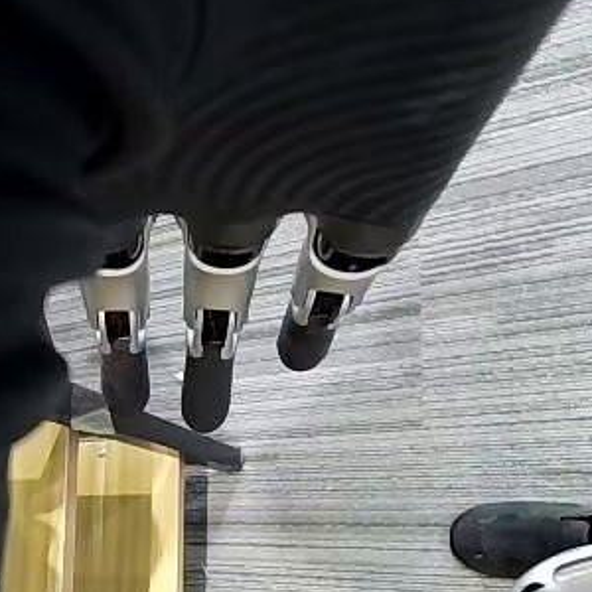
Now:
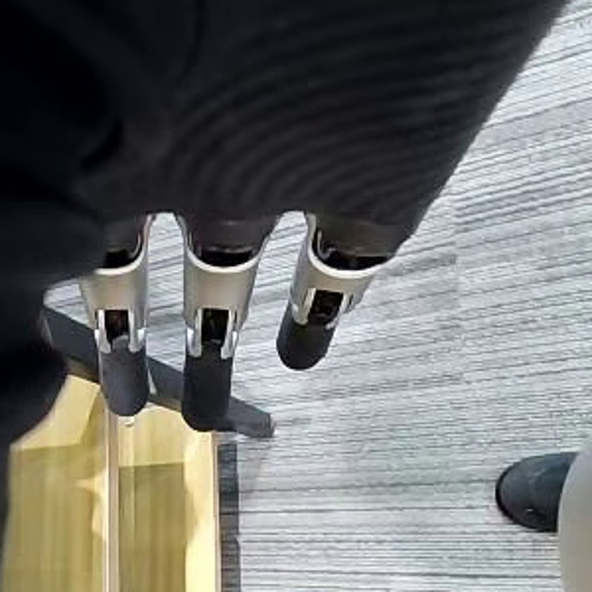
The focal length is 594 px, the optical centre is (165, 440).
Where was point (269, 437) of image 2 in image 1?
[238, 471]
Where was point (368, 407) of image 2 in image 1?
[332, 447]
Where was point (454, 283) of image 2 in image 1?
[418, 332]
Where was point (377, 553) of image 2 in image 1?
[336, 590]
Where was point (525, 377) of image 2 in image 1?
[481, 427]
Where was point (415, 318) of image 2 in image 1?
[380, 364]
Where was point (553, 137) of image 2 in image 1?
[516, 197]
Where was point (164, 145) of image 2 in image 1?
on the gripper
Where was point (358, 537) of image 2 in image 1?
[318, 574]
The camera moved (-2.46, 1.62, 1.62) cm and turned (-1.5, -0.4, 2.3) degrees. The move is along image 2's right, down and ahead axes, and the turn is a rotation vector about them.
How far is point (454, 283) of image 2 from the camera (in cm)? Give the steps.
Match in image 1: (418, 332)
Lens distortion: small
Without the rotation = (418, 332) rotated by (1.5, 0.4, -2.3) degrees = (419, 305)
Parallax in x = 419 - 454 = -35 px
Pixels from centre = 419 - 165 = 254 px
Depth = (focal length · move right - pixels from centre · move ahead) / parallax = (594 · (-2.46) - 254 · 1.62) / (-35) = (-1461.24 - 411.48) / (-35) = -1872.72 / (-35) = 53.5 cm
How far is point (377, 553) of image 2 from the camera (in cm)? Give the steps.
Match in image 1: (336, 590)
Lens distortion: small
Without the rotation = (336, 590) rotated by (1.5, 0.4, -2.3) degrees = (345, 567)
Parallax in x = 345 - 377 = -32 px
Pixels from centre = 345 - 165 = 180 px
Depth = (focal length · move right - pixels from centre · move ahead) / parallax = (594 · (-2.46) - 180 · 1.62) / (-32) = (-1461.24 - 291.6) / (-32) = -1752.84 / (-32) = 54.8 cm
